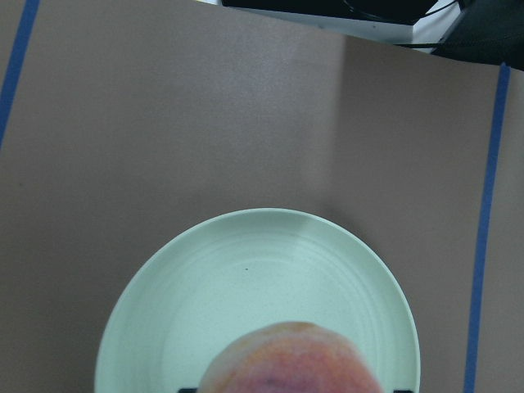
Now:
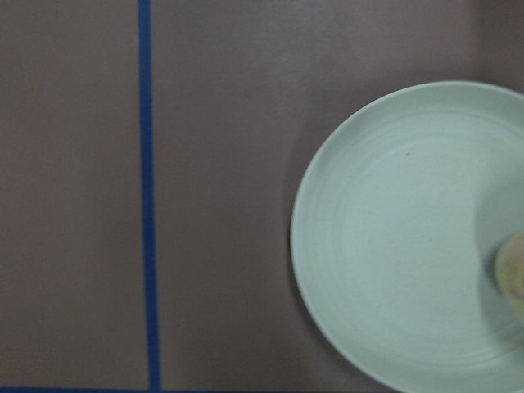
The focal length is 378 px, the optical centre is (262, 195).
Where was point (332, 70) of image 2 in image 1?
[190, 175]
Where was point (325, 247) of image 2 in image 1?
[146, 356]
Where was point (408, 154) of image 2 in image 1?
[247, 269]
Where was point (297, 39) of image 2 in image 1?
[161, 140]
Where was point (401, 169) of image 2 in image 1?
[239, 283]
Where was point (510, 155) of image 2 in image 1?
[339, 284]
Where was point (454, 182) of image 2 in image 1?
[287, 303]
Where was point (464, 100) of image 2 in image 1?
[303, 228]
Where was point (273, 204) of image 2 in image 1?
[104, 300]
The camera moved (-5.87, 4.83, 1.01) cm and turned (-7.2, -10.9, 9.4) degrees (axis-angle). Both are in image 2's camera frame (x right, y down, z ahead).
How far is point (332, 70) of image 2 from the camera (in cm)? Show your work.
Match in image 1: (190, 175)
Lens distortion: small
Without the rotation = (190, 175) rotated by (7.2, 10.9, -9.4) degrees = (256, 134)
Disparity in x = 256 - 332 = -76 px
Pixels from centre = 256 - 262 = -6 px
Depth = (focal length * move right - pixels from centre * move ahead) / disparity = (378 * (-5.87) - (-6) * 1.01) / (-76) = (-2218.86 - (-6.06)) / (-76) = -2212.8 / (-76) = 29.1 cm
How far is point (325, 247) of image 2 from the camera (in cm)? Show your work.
Match in image 1: (146, 356)
Lens distortion: small
Without the rotation = (146, 356) rotated by (7.2, 10.9, -9.4) degrees = (246, 308)
Disparity in x = 246 - 325 = -79 px
Pixels from centre = 246 - 262 = -16 px
Depth = (focal length * move right - pixels from centre * move ahead) / disparity = (378 * (-5.87) - (-16) * 1.01) / (-79) = (-2218.86 - (-16.16)) / (-79) = -2202.7 / (-79) = 27.9 cm
